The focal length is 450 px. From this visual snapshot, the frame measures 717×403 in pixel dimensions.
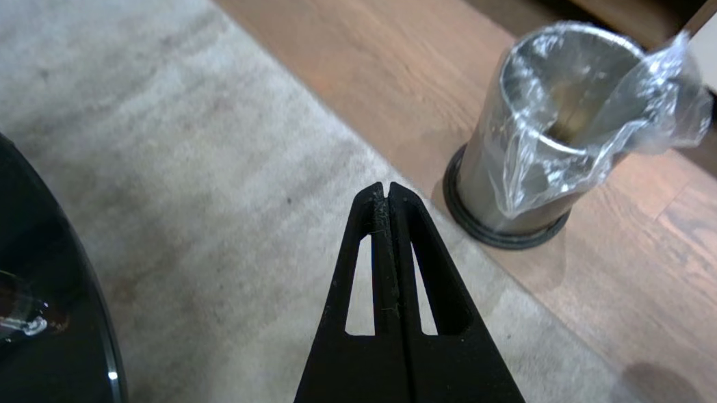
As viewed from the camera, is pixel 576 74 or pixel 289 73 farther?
pixel 289 73

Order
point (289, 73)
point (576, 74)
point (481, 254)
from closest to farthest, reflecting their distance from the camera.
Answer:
point (576, 74)
point (481, 254)
point (289, 73)

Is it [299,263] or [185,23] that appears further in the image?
[185,23]

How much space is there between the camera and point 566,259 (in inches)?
30.96

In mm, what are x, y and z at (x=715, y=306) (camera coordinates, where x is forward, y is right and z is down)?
(755, 603, 177)

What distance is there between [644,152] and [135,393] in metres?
0.77

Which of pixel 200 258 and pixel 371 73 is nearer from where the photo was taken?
pixel 200 258

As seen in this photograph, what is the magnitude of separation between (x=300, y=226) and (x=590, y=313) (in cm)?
51.9

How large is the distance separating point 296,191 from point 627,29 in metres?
0.69

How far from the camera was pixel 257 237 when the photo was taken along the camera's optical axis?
79.9 centimetres

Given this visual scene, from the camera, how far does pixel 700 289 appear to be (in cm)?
76.7

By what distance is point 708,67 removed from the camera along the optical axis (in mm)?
783

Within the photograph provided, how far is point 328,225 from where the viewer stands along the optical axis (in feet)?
2.66

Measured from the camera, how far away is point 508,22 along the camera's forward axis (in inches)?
40.72

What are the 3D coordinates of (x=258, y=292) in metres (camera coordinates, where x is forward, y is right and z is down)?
(0.756, -0.175, 0.159)

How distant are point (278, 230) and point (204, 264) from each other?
0.14m

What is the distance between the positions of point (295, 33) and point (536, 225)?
669 mm

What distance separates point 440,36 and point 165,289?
77.9 centimetres

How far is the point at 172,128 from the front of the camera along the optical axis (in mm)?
900

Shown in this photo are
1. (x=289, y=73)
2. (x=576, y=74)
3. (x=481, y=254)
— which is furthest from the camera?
(x=289, y=73)

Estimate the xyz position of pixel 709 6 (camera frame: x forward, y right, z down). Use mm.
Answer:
(723, 548, -305)

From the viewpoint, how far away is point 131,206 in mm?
824

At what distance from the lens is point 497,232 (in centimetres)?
77.6
